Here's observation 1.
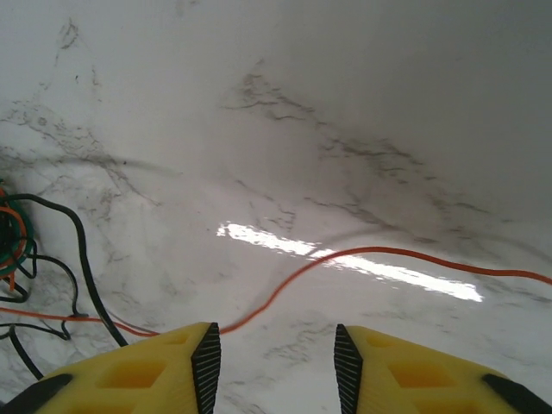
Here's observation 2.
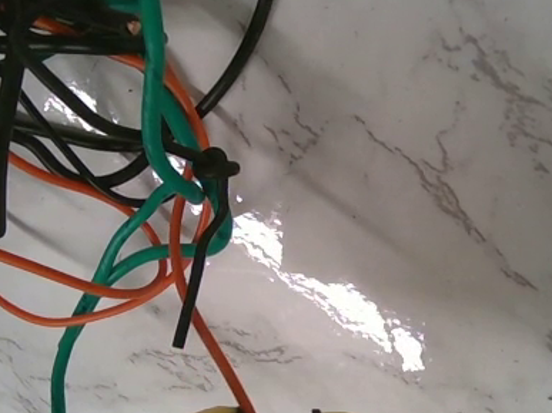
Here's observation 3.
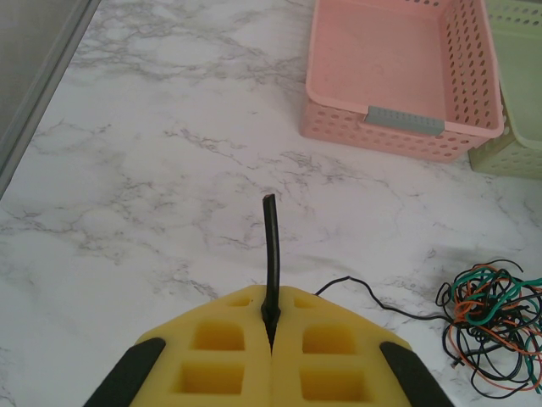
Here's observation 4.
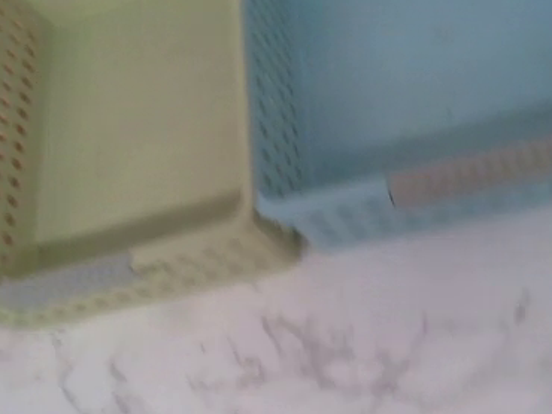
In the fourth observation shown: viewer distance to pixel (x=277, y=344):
12.9 inches
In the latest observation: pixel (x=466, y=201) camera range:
11.2 inches
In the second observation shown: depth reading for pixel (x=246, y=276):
4.8 inches
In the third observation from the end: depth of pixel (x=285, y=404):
5.1 inches
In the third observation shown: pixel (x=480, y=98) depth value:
14.9 inches
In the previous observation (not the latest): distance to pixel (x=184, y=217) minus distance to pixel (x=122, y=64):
-2.8 inches
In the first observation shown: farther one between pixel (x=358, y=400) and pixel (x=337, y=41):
Pixel (x=337, y=41)
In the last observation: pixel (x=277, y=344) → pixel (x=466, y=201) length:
5.1 inches
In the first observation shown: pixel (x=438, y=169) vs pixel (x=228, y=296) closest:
Pixel (x=438, y=169)
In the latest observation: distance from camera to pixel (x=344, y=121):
14.6 inches
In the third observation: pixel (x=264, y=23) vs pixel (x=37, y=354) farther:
Pixel (x=264, y=23)
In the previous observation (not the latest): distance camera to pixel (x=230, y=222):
13.9 inches
